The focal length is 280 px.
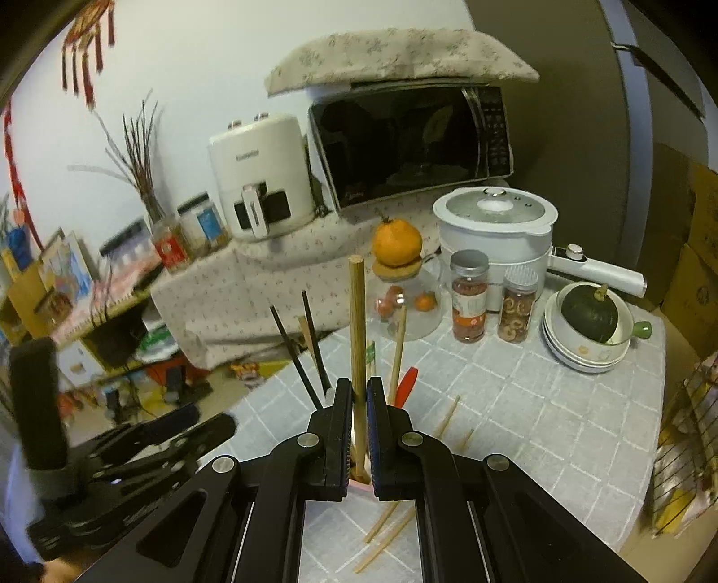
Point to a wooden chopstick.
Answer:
(357,323)

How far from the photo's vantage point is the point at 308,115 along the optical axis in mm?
441

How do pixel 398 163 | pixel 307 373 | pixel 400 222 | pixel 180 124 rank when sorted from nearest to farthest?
pixel 400 222 → pixel 307 373 → pixel 398 163 → pixel 180 124

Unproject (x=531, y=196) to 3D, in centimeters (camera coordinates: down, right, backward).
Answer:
(-23.4, 33.8, -43.2)

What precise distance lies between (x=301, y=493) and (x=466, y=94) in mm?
681

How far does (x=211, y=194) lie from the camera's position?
0.74 metres

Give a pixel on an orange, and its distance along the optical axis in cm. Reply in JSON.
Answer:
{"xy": [397, 242], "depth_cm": 39.8}

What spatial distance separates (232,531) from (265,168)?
629 mm

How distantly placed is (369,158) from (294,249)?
0.27 m

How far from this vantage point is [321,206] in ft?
2.12

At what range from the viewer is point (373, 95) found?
414mm

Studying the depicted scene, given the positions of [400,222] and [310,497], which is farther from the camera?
[400,222]

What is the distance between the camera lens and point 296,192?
0.59m

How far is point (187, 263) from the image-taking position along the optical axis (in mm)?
612

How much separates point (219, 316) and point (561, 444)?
793 mm

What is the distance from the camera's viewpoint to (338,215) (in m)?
0.63

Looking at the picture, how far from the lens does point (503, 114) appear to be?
454 mm

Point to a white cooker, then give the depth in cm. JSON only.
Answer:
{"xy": [496, 233], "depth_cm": 36.1}

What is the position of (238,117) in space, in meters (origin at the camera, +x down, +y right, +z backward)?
(-0.600, -0.370, -0.616)

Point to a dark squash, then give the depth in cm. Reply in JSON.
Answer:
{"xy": [588, 314], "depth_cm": 29.3}

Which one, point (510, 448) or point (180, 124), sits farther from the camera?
point (180, 124)
